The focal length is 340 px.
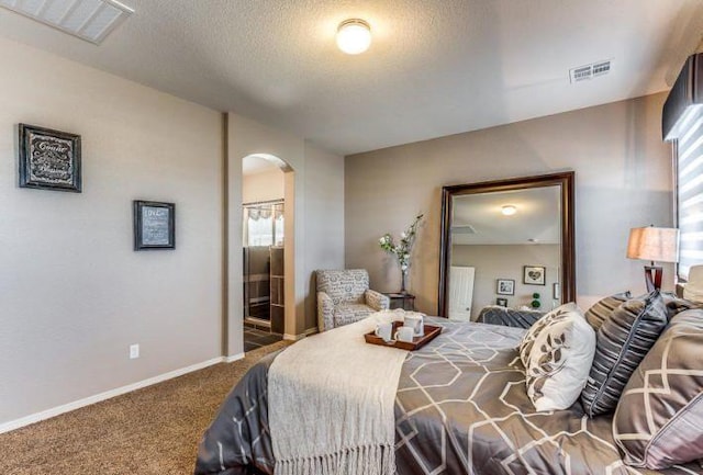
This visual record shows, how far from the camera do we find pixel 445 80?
2951mm

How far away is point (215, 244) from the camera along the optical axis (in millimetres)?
3646

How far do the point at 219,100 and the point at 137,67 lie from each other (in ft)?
2.44

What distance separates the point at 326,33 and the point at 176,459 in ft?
9.32

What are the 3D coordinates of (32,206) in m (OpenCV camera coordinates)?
(-2.32, -0.22, 2.45)

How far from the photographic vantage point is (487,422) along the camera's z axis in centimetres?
127

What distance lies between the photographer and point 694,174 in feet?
8.56

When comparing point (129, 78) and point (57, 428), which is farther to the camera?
point (129, 78)

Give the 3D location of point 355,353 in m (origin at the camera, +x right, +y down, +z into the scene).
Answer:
(0.02, 0.64, 1.86)

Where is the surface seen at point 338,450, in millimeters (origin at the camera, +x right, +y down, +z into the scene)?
(-55, 930, 1475)

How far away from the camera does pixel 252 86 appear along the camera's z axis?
3.04 m

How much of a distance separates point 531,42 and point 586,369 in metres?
2.20

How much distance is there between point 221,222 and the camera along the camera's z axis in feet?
12.1

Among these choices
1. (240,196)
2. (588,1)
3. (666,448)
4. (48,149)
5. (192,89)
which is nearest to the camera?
(666,448)

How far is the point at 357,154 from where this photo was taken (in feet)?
17.2

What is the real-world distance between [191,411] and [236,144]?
8.67 feet

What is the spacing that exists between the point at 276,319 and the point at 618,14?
15.6ft

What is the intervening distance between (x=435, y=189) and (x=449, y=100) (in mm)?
1369

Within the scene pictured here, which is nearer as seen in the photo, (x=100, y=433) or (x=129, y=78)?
(x=100, y=433)

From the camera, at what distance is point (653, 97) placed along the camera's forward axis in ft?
10.5

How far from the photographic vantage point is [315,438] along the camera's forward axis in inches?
60.7

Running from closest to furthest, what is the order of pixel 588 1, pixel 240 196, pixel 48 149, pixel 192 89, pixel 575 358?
1. pixel 575 358
2. pixel 588 1
3. pixel 48 149
4. pixel 192 89
5. pixel 240 196

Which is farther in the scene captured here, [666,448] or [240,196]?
[240,196]
